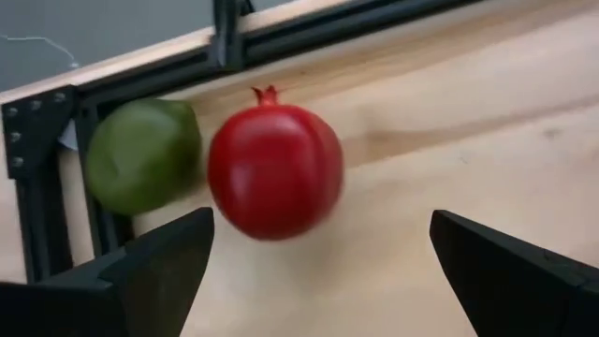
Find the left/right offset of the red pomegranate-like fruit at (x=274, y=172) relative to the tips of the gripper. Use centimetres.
2.5 cm to the left.
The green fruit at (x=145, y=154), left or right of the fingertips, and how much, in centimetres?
10.8 cm to the left.
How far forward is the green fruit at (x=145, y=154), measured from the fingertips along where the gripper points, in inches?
3.3 in.
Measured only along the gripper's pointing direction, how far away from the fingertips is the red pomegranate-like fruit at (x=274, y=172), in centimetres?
5.5 cm.
